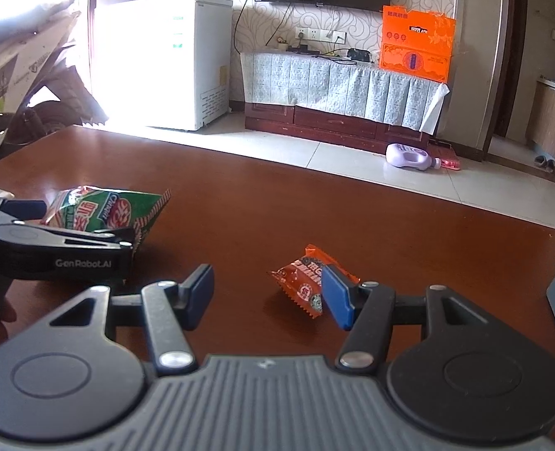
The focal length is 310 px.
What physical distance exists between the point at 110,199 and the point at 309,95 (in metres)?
1.694

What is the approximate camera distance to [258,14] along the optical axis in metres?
1.877

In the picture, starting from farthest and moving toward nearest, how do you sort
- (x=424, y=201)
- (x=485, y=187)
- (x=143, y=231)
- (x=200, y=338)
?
(x=485, y=187) → (x=424, y=201) → (x=143, y=231) → (x=200, y=338)

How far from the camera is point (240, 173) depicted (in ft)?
1.378

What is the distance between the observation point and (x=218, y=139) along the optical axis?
70.62 inches

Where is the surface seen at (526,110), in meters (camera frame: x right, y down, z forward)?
(2.921, -1.235, 2.530)

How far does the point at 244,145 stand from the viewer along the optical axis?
1735 mm

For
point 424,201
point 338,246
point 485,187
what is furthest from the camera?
point 485,187

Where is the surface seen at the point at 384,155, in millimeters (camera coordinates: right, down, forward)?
(649, -410, 1758)

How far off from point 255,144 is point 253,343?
163.3cm

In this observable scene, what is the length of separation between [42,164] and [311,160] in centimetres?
136.8

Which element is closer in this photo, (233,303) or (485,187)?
(233,303)

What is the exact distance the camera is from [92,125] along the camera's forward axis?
4.009ft

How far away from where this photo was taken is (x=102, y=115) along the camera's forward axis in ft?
4.102

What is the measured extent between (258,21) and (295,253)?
2.212m

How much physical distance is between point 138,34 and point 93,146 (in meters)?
1.584

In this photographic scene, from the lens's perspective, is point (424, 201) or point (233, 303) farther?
point (424, 201)

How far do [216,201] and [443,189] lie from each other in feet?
4.759

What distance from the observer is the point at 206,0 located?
56.67 inches

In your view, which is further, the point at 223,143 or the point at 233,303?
the point at 223,143

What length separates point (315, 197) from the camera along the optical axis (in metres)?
0.379

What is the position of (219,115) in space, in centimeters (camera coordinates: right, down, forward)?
(-42.0, -79.0, 209.9)

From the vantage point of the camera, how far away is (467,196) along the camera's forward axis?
1.421 meters
